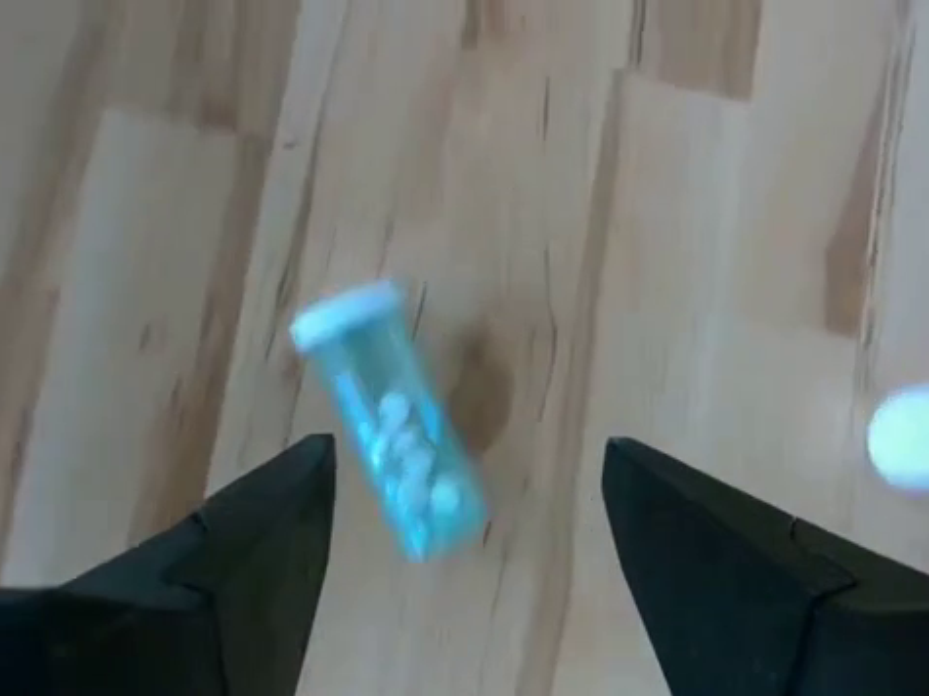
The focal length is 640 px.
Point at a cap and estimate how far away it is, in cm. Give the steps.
Pixel: (922, 427)
Opposite edges: (924, 386), (924, 489)
Size in the image = 489 - 386 = 103 px
Physical size ~ 2.8 cm
Depth = focal length * physical size / size in the image = 640 * 2.8 / 103 = 17.4 cm
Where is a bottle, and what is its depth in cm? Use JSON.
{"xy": [349, 331], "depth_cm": 14.7}
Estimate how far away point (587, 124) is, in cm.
17.7
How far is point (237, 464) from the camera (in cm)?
15.9
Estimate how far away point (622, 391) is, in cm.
17.4
